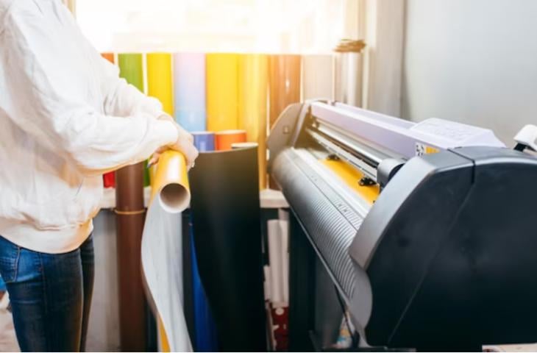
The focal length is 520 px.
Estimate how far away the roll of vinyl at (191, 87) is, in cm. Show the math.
Edge pixels: (189, 53), (190, 132)
True span ≈ 35.9 cm
Span in the image = √((190 − 189)² + (132 − 53)²) = 79 px
Depth = focal length × true span / span in the image = 520 × 35.9 / 79 = 236.3 cm
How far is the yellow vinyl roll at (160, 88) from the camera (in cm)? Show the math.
Edge pixels: (167, 53), (170, 115)
True span ≈ 28.1 cm
Span in the image = √((170 − 167)² + (115 − 53)²) = 62 px
Depth = focal length × true span / span in the image = 520 × 28.1 / 62 = 235.7 cm
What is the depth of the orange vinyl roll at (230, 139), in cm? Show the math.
Edge pixels: (215, 140), (246, 139)
True span ≈ 14.3 cm
Span in the image = √((246 − 215)² + (140 − 139)²) = 31 px
Depth = focal length × true span / span in the image = 520 × 14.3 / 31 = 239.9 cm
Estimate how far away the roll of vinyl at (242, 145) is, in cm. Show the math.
Edge pixels: (231, 146), (258, 143)
True span ≈ 11.4 cm
Span in the image = √((258 − 231)² + (146 − 143)²) = 27 px
Depth = focal length × true span / span in the image = 520 × 11.4 / 27 = 219.6 cm
